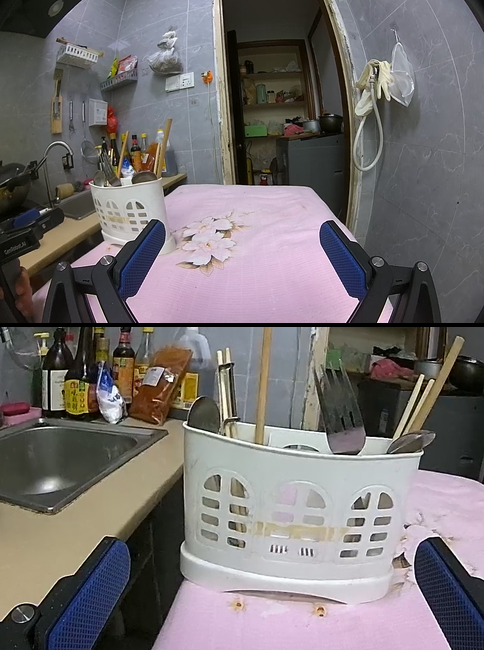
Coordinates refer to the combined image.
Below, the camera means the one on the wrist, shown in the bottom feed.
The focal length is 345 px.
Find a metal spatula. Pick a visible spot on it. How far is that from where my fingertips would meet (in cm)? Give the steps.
Where the fingertips would meet: at (268, 532), depth ≈ 13.1 cm
Metal spatula: at (339, 414), depth ≈ 21.6 cm
Ahead = object depth - fingertip depth = 21.6 - 13.1 = 8.5 cm
Right of the fingertips ≈ 4.5 cm
Down from the fingertips ≈ -5.2 cm
Total distance = sqrt(ahead^2 + right^2 + down^2) = sqrt(8.5^2 + 4.5^2 + (-5.2)^2) = 10.9 cm
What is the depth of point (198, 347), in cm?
83.7
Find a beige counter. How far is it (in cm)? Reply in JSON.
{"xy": [4, 550], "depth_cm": 23.8}
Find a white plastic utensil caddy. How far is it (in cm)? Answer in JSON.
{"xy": [294, 518], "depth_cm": 24.0}
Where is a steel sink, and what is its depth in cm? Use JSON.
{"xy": [54, 462], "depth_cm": 69.1}
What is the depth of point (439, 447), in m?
1.32
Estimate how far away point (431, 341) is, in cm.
199.0
